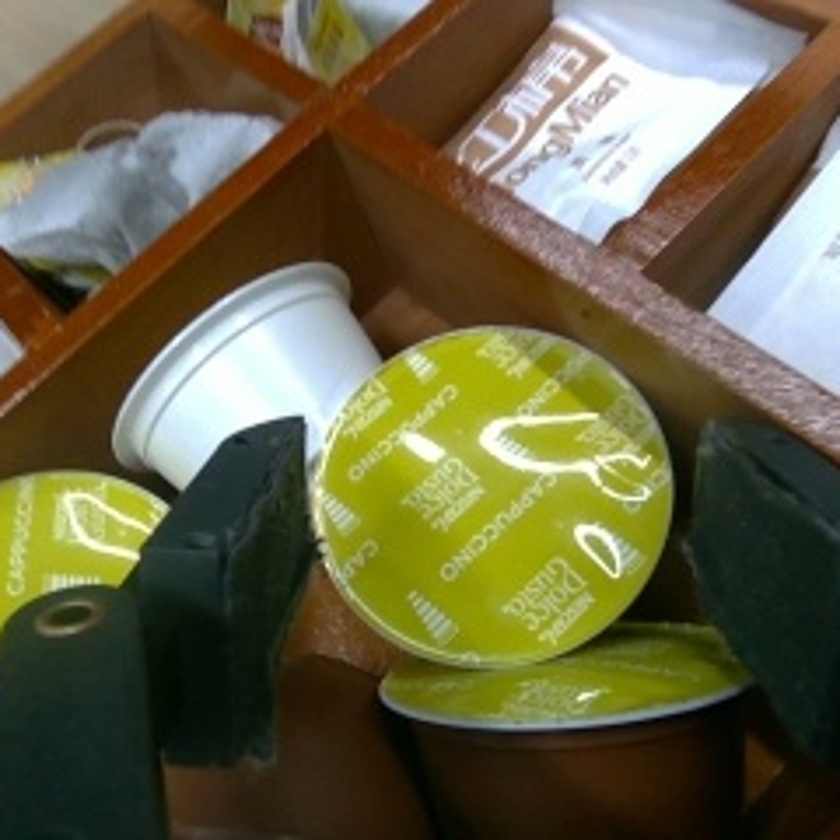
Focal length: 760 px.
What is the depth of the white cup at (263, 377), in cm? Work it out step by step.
Real size: about 4.6 cm
Opposite edges: (114, 439), (366, 336)
Size in the image = sqrt((366 - 114)^2 + (439 - 336)^2) = 272 px
Depth = focal length * real size / size in the image = 760 * 4.6 / 272 = 12.9 cm
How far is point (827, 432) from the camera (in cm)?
9.1
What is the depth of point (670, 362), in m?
0.105
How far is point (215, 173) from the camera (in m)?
0.147
